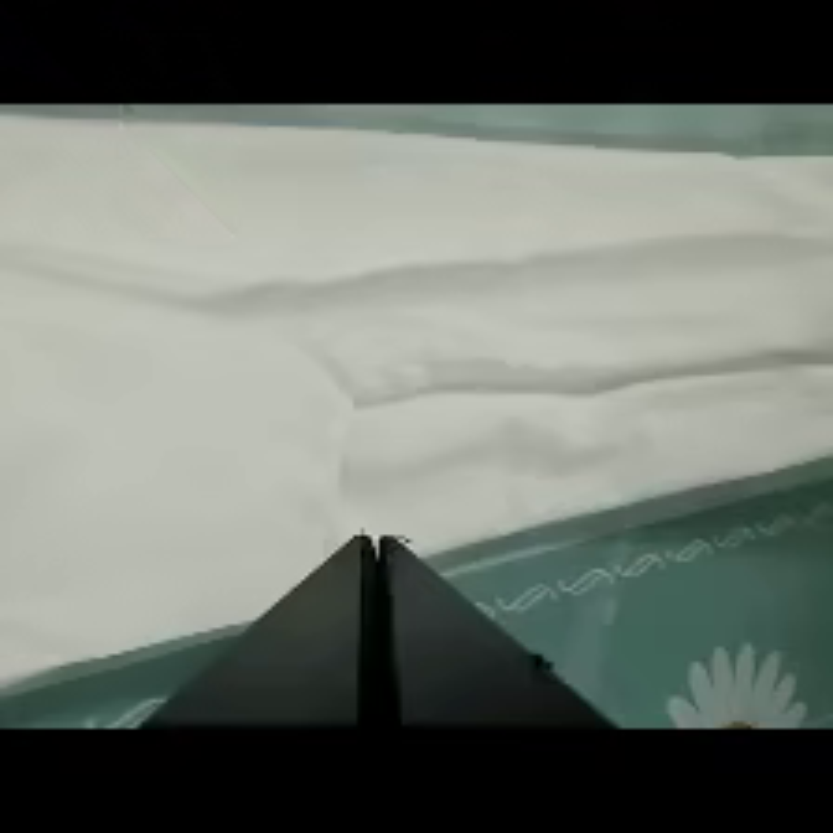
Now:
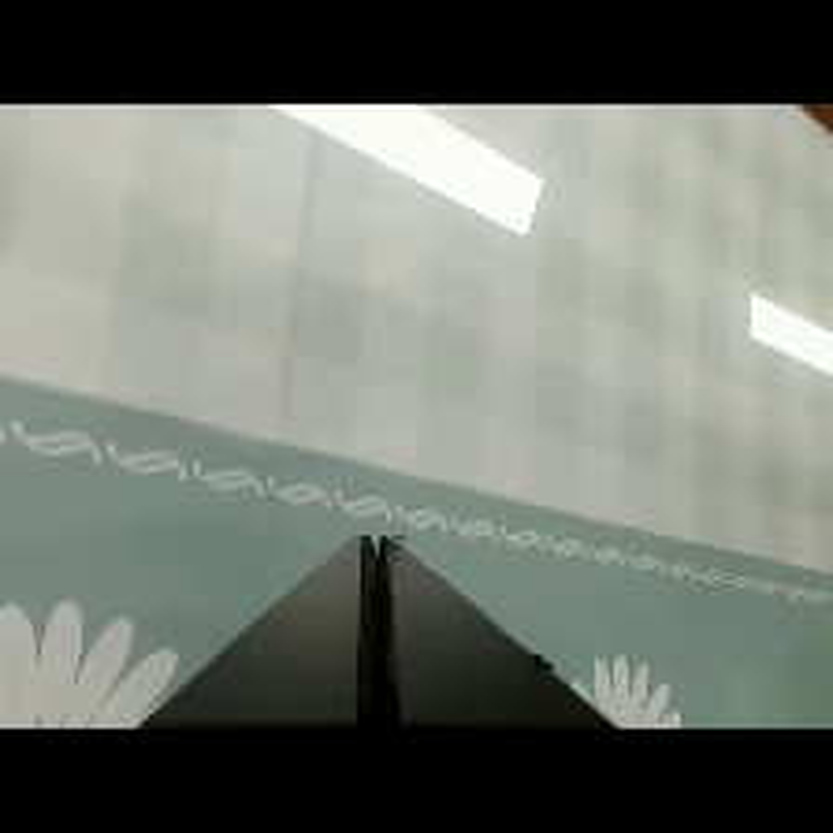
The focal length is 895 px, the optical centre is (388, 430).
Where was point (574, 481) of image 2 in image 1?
[638, 495]
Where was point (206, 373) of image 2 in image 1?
[187, 594]
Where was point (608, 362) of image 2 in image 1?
[656, 336]
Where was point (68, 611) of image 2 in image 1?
out of view
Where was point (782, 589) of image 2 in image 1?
out of view
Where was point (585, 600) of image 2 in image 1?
[672, 618]
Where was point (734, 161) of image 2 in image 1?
out of view
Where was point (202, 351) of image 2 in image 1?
[175, 572]
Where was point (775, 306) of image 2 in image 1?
out of view
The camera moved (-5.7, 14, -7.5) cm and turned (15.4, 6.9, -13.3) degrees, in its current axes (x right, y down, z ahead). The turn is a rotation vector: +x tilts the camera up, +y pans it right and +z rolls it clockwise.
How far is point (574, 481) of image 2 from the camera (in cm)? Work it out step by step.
Same point in image 1: (638, 495)
Lens distortion: small
With the camera's turn undone = (638, 495) rotated by (-15.4, -6.9, 13.3) degrees = (487, 788)
Disparity in y = 788 - 481 = 307 px
Pixels from centre = 788 - 430 = 358 px
Depth = (focal length * move down - pixels from centre * move ahead) / disparity = (895 * 14 - 358 * (-7.5)) / 307 = (12530 - (-2685)) / 307 = 15215 / 307 = 49.6 cm
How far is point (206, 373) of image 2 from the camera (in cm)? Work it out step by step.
Same point in image 1: (187, 594)
Lens distortion: small
With the camera's turn undone = (187, 594) rotated by (-15.4, -6.9, 13.3) degrees = (-20, 799)
Disparity in y = 799 - 373 = 426 px
Pixels from centre = 799 - 430 = 369 px
Depth = (focal length * move down - pixels from centre * move ahead) / disparity = (895 * 14 - 369 * (-7.5)) / 426 = (12530 - (-2767.5)) / 426 = 15297.5 / 426 = 35.9 cm
